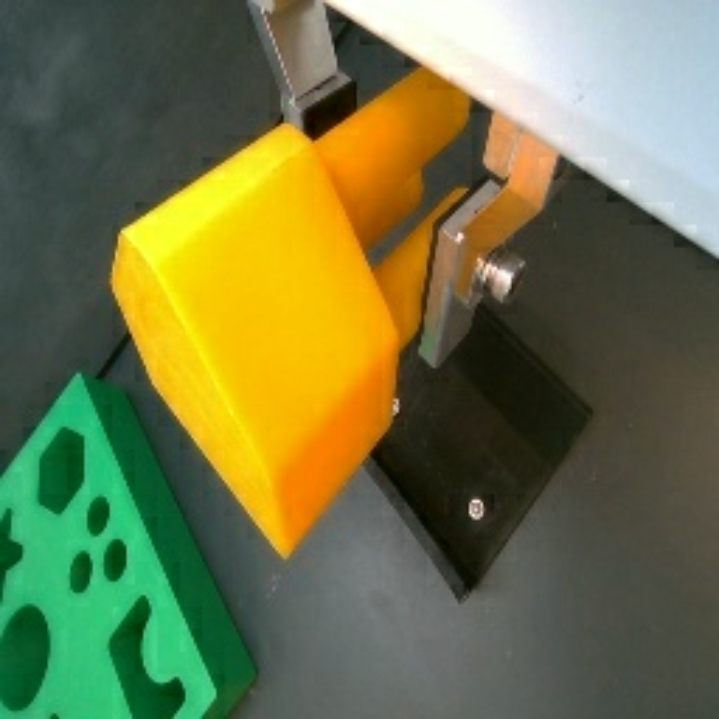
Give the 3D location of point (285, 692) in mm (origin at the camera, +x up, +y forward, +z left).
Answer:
(-171, 302, 46)

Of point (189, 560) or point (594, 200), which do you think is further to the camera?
point (189, 560)

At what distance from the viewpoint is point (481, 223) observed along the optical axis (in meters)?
0.119

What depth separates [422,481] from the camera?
29.6 cm

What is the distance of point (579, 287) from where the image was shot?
11.69 inches

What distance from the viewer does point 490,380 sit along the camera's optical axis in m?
0.288

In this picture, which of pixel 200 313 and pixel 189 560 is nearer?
pixel 200 313

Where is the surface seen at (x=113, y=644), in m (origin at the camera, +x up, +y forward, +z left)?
(-0.147, 0.302, 0.164)

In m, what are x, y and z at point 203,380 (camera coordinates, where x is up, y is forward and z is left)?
(-0.003, 0.091, 0.030)

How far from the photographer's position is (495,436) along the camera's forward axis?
28.7 cm

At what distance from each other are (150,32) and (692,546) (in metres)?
0.476

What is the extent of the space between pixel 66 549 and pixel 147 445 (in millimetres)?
83

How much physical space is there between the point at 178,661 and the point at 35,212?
0.992ft

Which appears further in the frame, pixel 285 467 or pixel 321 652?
pixel 321 652

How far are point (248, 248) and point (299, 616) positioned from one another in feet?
0.875

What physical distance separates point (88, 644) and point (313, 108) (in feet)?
1.031

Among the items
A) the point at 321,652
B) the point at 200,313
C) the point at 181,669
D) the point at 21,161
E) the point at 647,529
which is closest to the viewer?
the point at 200,313

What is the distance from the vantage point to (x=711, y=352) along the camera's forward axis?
0.264 meters

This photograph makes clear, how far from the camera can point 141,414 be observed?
1.296 ft

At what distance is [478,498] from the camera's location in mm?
282

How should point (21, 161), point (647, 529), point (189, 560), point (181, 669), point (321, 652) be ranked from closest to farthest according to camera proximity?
1. point (647, 529)
2. point (181, 669)
3. point (321, 652)
4. point (189, 560)
5. point (21, 161)

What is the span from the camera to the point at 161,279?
8.3 cm

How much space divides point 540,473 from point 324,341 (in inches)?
8.74
